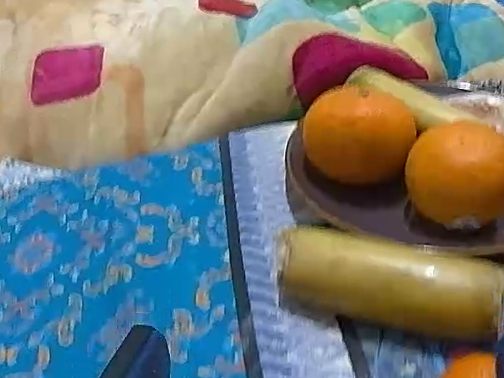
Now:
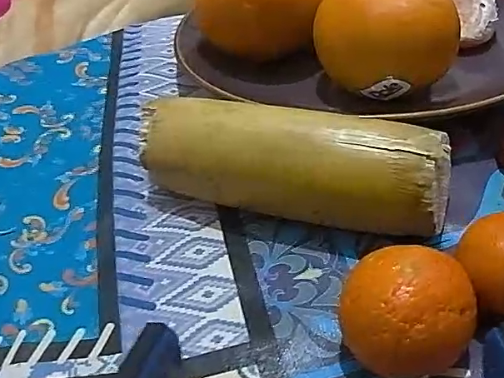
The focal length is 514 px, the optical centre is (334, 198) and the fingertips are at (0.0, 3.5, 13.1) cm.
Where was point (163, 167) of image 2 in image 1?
[296, 286]
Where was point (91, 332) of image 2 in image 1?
out of view
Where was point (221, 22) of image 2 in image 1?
[330, 158]
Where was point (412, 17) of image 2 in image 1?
[482, 172]
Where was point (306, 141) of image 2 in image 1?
[407, 275]
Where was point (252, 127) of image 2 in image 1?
[367, 262]
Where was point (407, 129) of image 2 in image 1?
[480, 265]
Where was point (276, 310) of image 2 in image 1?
out of view
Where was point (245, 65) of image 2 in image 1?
[346, 190]
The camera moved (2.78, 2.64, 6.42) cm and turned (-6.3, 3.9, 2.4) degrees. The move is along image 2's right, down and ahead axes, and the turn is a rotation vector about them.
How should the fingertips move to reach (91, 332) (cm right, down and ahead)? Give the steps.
Match in image 1: out of view, so can't triangulate
Estimated depth ≈ 14.3 cm
Right of the camera ≈ -7.6 cm
Down from the camera ≈ 4.2 cm
From the fingertips = (right, down, depth) - fingertips = (-7.6, 4.2, 14.3) - (0.0, 3.5, 13.1) = (-7.6, 0.7, 1.2) cm
Between the fingers? no
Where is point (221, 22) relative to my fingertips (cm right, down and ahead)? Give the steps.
Match in image 1: (330, 158)
Lens distortion: too large to triangulate
Estimated depth ≈ 21.9 cm
Right of the camera ≈ -5.1 cm
Down from the camera ≈ -7.9 cm
From the fingertips = (right, down, depth) - fingertips = (-5.1, -7.9, 21.9) - (0.0, 3.5, 13.1) = (-5.1, -11.4, 8.8) cm
Between the fingers? no
